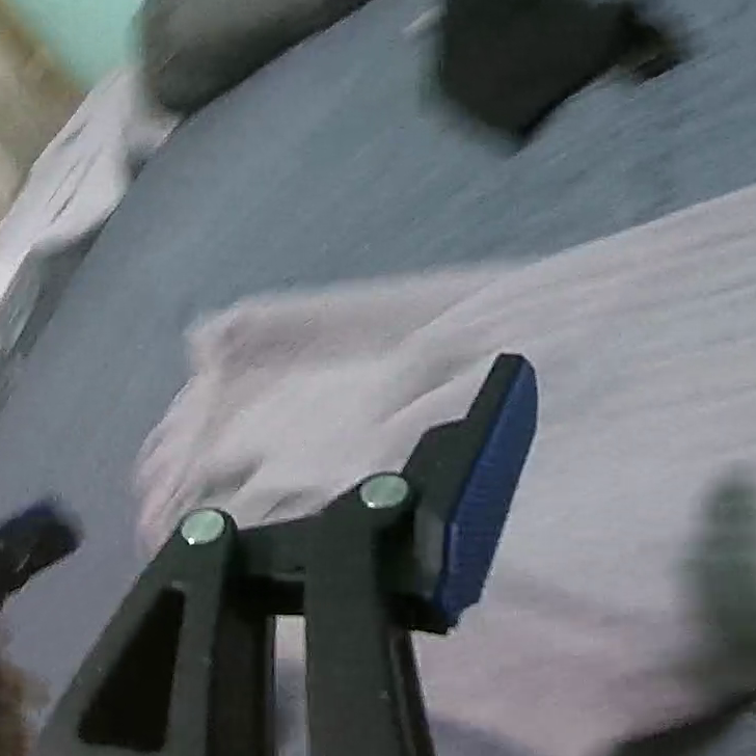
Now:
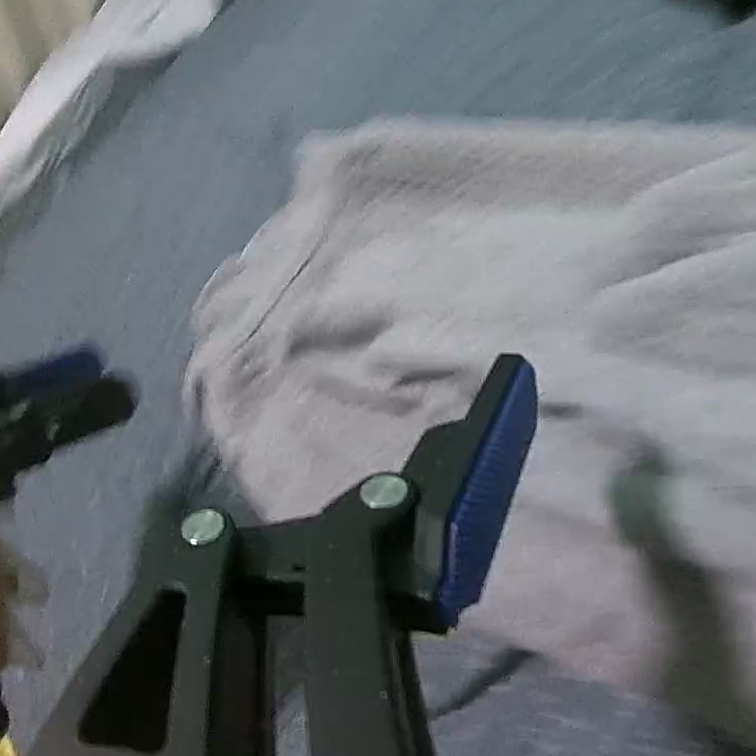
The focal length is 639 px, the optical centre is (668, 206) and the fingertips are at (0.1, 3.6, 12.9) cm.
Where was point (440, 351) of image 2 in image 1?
[296, 480]
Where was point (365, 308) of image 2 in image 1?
[245, 457]
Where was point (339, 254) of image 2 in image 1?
[226, 416]
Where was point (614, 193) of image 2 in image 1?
[410, 336]
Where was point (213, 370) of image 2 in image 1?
[156, 519]
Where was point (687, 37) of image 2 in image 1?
[484, 172]
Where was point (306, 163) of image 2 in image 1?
[197, 342]
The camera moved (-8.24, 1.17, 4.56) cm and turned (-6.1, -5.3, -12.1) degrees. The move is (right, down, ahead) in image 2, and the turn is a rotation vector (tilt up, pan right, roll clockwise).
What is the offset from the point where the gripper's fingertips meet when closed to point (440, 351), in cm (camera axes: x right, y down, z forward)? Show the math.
In image 1: (296, 480)
Lens distortion: too large to triangulate
Estimated depth ~ 19.3 cm
Right of the camera ~ -7.4 cm
Down from the camera ~ 4.7 cm
Offset = (right, down, depth) - fingertips = (-7.4, 4.7, 19.3) - (0.1, 3.6, 12.9) = (-7.5, 1.1, 6.4) cm
Is that point where the fingertips would close? no
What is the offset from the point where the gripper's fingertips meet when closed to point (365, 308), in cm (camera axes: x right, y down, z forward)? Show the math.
In image 1: (245, 457)
Lens distortion: too large to triangulate
Estimated depth ~ 21.7 cm
Right of the camera ~ -11.3 cm
Down from the camera ~ 3.8 cm
Offset = (right, down, depth) - fingertips = (-11.3, 3.8, 21.7) - (0.1, 3.6, 12.9) = (-11.4, 0.2, 8.8) cm
Is that point where the fingertips would close? no
